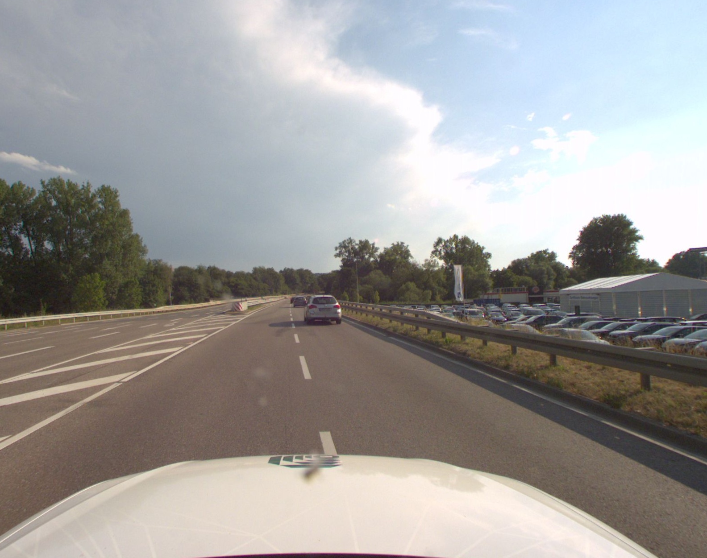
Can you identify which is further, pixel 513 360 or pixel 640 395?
pixel 513 360

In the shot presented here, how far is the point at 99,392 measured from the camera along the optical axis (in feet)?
20.9

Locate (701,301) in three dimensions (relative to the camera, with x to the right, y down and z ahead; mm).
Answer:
(36010, 2485, 50913)

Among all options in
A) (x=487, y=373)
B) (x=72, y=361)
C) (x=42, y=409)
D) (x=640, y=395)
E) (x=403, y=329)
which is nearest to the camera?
(x=42, y=409)

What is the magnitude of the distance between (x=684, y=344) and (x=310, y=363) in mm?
6548

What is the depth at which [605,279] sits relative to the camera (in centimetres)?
5990

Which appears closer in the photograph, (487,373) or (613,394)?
(613,394)

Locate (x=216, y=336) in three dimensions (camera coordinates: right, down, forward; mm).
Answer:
(-5230, 2145, 15637)

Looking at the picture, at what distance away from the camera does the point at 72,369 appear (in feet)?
28.0

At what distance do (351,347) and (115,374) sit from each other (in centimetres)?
634

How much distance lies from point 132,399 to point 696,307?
195 ft

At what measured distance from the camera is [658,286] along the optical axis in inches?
2002

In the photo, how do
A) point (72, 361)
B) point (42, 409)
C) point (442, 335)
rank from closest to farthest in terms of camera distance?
point (42, 409)
point (72, 361)
point (442, 335)

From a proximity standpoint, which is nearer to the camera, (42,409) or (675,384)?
(42,409)

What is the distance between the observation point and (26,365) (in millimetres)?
9495

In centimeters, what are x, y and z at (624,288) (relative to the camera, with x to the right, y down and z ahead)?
(2842, 109, 5078)

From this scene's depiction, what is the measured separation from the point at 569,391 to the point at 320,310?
580 inches

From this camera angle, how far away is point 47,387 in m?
6.61

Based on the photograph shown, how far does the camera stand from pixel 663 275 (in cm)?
5093

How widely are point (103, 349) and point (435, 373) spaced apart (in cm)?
1005

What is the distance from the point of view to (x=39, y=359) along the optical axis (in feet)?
34.8

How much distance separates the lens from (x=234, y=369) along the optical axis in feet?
28.5

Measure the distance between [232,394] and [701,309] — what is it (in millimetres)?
58355
